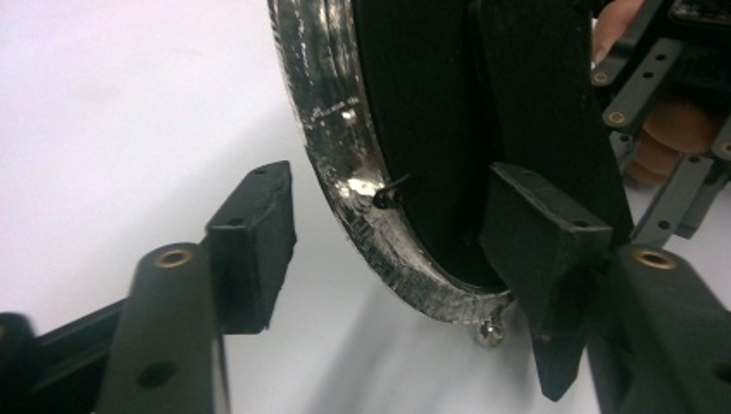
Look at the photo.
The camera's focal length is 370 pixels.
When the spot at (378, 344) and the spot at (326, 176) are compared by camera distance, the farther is the spot at (378, 344).
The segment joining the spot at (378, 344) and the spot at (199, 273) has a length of 4 inches.
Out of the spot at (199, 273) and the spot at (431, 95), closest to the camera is the spot at (199, 273).
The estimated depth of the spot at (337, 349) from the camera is 5 inches.
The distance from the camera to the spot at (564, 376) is 5 inches.
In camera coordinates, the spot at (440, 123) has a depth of 4 inches.
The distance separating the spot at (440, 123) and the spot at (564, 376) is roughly 4 inches.
